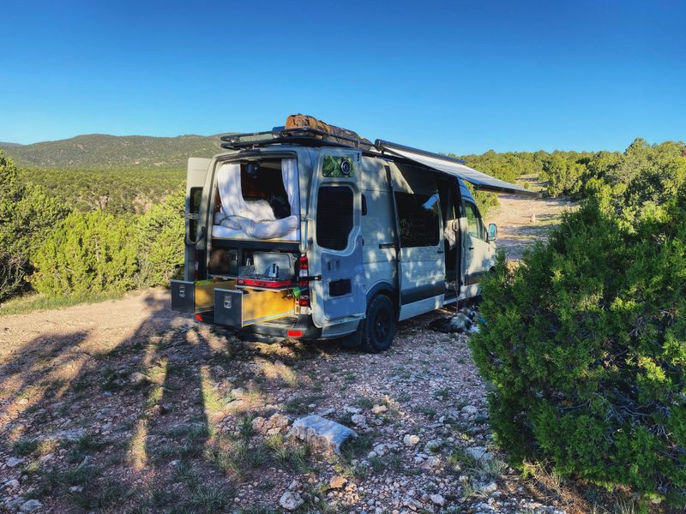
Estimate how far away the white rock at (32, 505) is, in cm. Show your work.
Edge pixels: (18, 509), (41, 503)
Real span ≈ 15.0 cm
Span in pixels = √((41 − 18)² + (509 − 503)²) = 24 px
Focal length ≈ 450 px
Depth = focal length × real span ÷ span in pixels = 450 × 15.0 ÷ 24 = 281.2 cm
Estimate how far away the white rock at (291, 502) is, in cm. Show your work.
Edge pixels: (279, 500), (303, 500)
Real span ≈ 15.6 cm
Span in pixels = 303 − 279 = 24 px
Depth = focal length × real span ÷ span in pixels = 450 × 15.6 ÷ 24 = 292.5 cm
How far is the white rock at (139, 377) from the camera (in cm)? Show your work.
Edge pixels: (129, 382), (149, 376)
Real span ≈ 23.2 cm
Span in pixels = √((149 − 129)² + (382 − 376)²) = 21 px
Depth = focal length × real span ÷ span in pixels = 450 × 23.2 ÷ 21 = 497.1 cm
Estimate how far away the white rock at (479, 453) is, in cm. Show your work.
Edge pixels: (466, 450), (492, 456)
Real span ≈ 18.8 cm
Span in pixels = √((492 − 466)² + (456 − 450)²) = 27 px
Depth = focal length × real span ÷ span in pixels = 450 × 18.8 ÷ 27 = 313.3 cm
